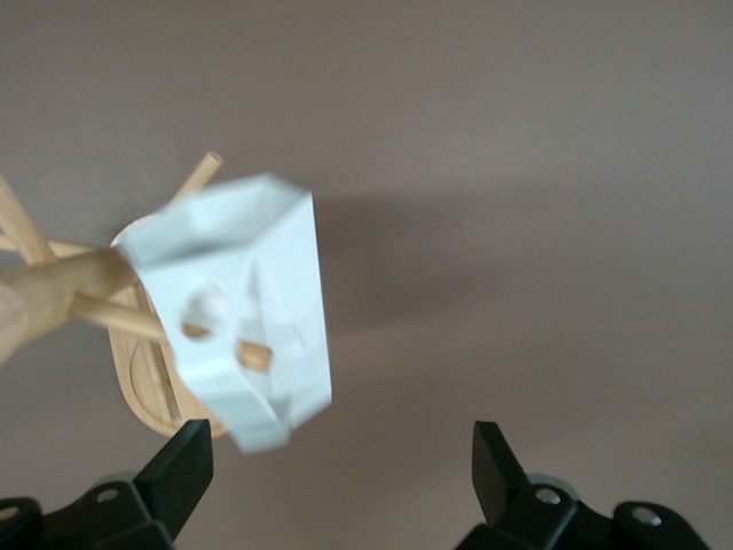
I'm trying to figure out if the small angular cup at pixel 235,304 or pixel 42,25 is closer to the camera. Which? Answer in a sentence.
Out of the small angular cup at pixel 235,304 and pixel 42,25, closest to the camera is the small angular cup at pixel 235,304.
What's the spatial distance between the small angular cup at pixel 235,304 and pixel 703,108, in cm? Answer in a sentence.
In the real scene, the small angular cup at pixel 235,304 and pixel 703,108 are separated by 60.3 centimeters, point to point.
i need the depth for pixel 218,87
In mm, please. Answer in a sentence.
The distance between the lens and pixel 218,87 is 397 millimeters.
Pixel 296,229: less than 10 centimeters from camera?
nope
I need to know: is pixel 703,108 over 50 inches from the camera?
nope
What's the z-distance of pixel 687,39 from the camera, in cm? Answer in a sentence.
The camera sees pixel 687,39 at a depth of 49.7 centimeters.
